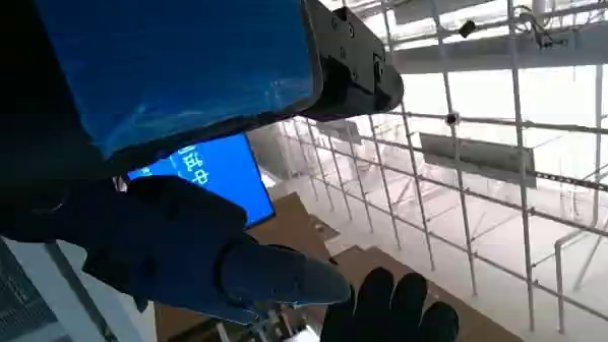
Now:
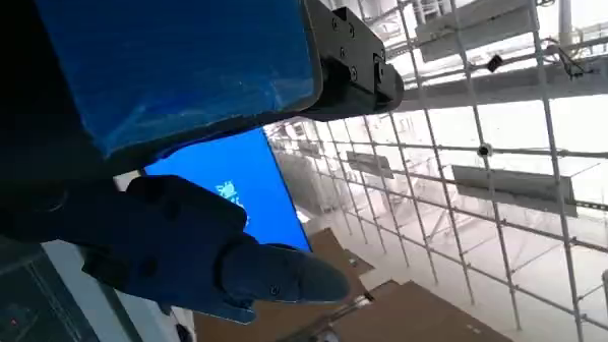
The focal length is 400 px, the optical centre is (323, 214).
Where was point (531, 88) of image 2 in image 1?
[501, 56]
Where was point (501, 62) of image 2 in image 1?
[474, 28]
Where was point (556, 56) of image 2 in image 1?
[528, 25]
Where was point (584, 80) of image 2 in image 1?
[552, 51]
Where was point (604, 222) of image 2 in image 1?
[560, 193]
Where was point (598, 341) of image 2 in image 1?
[545, 305]
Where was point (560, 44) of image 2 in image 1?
[533, 12]
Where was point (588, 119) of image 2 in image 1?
[553, 91]
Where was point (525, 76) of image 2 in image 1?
[496, 44]
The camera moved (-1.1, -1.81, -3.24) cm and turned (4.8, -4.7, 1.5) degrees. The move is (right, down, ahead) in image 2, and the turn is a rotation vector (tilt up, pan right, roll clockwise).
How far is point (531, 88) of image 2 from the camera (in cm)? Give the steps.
In image 1: (501, 56)
Lens distortion: small
Without the rotation = (501, 56) rotated by (-4.8, 4.7, -1.5) degrees = (532, 83)
Shift in y = 83 - 88 = -5 px, too small to triangulate
Depth ≈ 239.4 cm
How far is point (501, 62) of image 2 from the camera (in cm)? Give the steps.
In image 1: (474, 28)
Lens distortion: small
Without the rotation = (474, 28) rotated by (-4.8, 4.7, -1.5) degrees = (502, 58)
Shift in y = 58 - 62 = -4 px, too small to triangulate
Depth ≈ 255.3 cm
